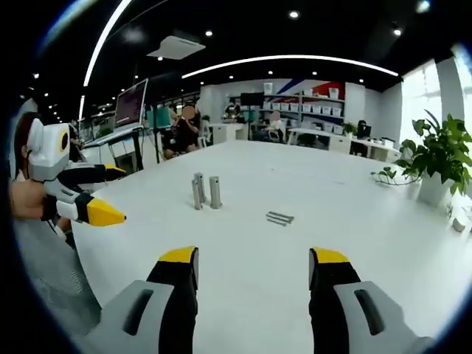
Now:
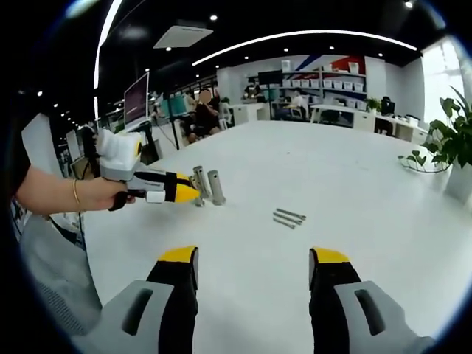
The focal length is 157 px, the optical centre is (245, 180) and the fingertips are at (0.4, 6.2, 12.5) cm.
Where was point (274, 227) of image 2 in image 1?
[267, 226]
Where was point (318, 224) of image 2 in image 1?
[305, 223]
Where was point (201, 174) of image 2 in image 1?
[201, 180]
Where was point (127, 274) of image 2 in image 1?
[128, 269]
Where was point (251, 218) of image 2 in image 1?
[247, 219]
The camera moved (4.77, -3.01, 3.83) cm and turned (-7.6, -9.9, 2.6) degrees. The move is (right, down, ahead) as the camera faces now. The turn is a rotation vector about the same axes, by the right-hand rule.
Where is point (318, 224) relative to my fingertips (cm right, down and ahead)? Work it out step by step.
Same point in image 1: (305, 223)
Lens distortion: noticeable, but triangulation still works here
With the camera's turn undone = (305, 223) rotated by (7.6, 9.9, -2.6) degrees = (338, 200)
Shift in y = 200 - 224 = -24 px
Pixels from centre = 200 - 180 = 20 px
Depth = (focal length × move down - pixels from centre × move ahead) / shift = (157 × (-3.01) - 20 × 3.83) / (-24) = (-472.57 - 76.6) / (-24) = -549.17 / (-24) = 22.9 cm
Right of the camera ≈ 11.9 cm
Down from the camera ≈ 7.3 cm
Offset = (right, down, depth) - fingertips = (11.9, 7.3, 22.9) - (0.4, 6.2, 12.5) = (11.5, 1.1, 10.4) cm
Would the fingertips close on that exact spot? no
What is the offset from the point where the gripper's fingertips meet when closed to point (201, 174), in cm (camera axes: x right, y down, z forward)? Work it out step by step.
Same point in image 1: (201, 180)
Lens distortion: small
With the camera's turn undone = (201, 180) rotated by (7.6, 9.9, -2.6) degrees = (229, 161)
Shift in x = 229 - 201 = 28 px
Pixels from centre = 229 - 245 = -16 px
Depth = (focal length × move right - pixels from centre × move ahead) / shift = (157 × 4.77 - (-16) × 3.83) / 28 = (748.89 - (-61.28)) / 28 = 810.17 / 28 = 28.9 cm
Right of the camera ≈ -8.4 cm
Down from the camera ≈ -1.1 cm
Offset = (right, down, depth) - fingertips = (-8.4, -1.1, 28.9) - (0.4, 6.2, 12.5) = (-8.8, -7.3, 16.4) cm
Would the fingertips close on that exact spot? no
